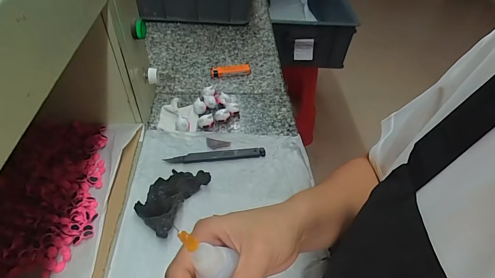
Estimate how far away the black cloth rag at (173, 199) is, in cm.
40.4
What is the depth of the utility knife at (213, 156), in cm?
46.4
